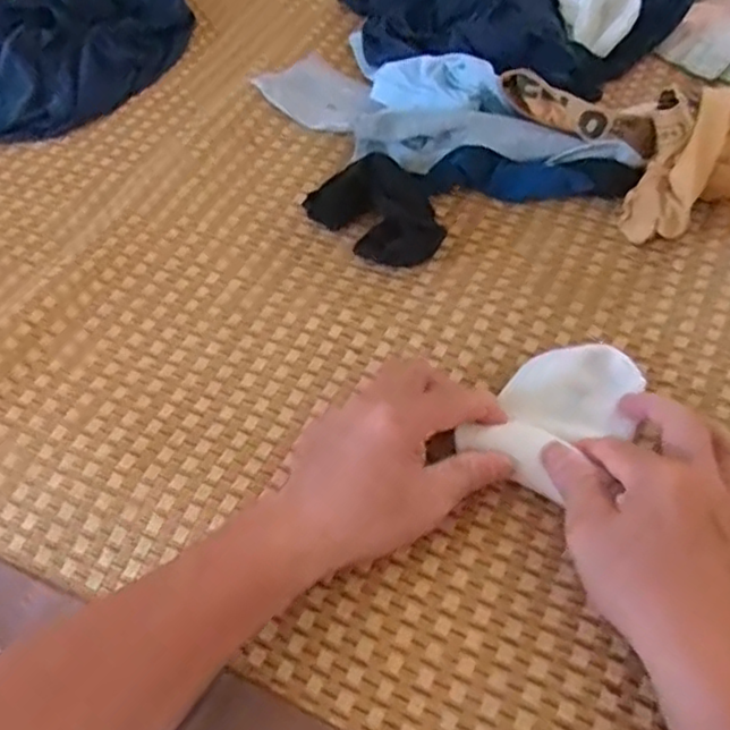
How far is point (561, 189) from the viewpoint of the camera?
0.588 meters

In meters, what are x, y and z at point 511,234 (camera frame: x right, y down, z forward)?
(0.115, -0.102, 0.580)

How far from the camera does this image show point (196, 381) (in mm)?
513

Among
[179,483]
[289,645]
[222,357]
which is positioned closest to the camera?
[289,645]

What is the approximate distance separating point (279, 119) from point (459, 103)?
6.91 inches

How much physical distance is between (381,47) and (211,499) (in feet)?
1.524

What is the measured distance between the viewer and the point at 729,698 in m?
0.342

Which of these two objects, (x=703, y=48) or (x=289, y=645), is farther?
(x=703, y=48)

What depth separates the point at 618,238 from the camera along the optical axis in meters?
0.564

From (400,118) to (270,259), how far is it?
0.502 ft

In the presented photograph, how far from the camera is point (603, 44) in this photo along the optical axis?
2.169 ft

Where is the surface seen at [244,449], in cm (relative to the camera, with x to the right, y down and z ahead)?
(-7.8, 5.5, 48.1)

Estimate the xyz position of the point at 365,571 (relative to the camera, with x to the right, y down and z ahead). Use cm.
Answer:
(0.0, 12.1, 43.3)

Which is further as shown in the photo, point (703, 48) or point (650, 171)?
point (703, 48)

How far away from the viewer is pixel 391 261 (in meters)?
0.560

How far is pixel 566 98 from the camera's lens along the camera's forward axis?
0.570 meters

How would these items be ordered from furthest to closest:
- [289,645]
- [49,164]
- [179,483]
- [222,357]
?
[49,164]
[222,357]
[179,483]
[289,645]

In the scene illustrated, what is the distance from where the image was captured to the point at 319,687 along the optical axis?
1.326 ft

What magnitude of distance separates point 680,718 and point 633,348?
9.47 inches

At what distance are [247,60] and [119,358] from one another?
1.202ft

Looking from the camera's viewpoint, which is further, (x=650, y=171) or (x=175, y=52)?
(x=175, y=52)

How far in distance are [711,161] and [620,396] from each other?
0.188 meters

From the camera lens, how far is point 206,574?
1.154 ft
